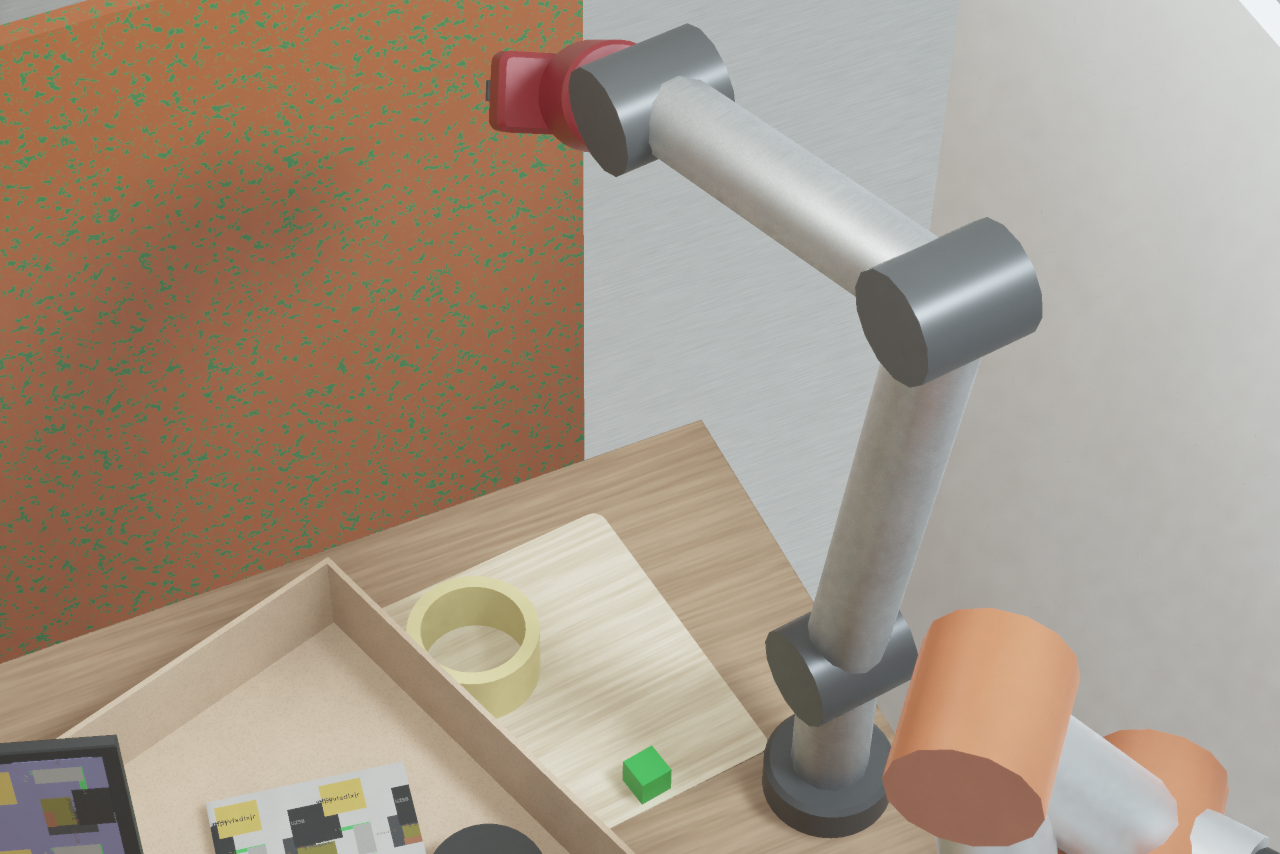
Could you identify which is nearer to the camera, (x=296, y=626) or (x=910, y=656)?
(x=910, y=656)

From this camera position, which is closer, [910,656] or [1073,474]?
[910,656]

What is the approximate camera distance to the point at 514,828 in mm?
2037

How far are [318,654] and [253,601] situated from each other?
0.07 meters

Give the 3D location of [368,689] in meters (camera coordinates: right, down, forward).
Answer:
(-0.197, 0.191, 2.111)

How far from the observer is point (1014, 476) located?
7.395 feet

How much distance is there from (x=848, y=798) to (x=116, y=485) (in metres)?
0.74

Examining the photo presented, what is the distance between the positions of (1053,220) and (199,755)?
716 mm

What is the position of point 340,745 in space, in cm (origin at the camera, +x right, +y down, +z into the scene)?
(-21.5, 22.8, 208.0)

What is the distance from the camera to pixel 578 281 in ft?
8.20

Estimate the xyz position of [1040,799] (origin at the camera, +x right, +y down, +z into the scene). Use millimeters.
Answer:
(221, 205, 1599)

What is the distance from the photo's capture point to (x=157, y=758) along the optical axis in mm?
2071

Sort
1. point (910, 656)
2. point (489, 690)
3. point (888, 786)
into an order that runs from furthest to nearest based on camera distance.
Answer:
point (489, 690) → point (910, 656) → point (888, 786)

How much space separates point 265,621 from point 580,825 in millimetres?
283

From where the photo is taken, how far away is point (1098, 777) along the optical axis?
5.575ft

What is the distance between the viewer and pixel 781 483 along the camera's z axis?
317.8 centimetres

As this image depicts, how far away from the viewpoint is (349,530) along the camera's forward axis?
2615 mm

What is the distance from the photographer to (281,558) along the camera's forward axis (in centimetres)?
260.1

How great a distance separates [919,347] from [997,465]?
0.73 m

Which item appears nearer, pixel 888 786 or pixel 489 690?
pixel 888 786

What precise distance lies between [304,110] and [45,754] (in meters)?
0.77

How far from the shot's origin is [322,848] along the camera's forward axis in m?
2.01

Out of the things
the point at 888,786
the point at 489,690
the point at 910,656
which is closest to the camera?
the point at 888,786
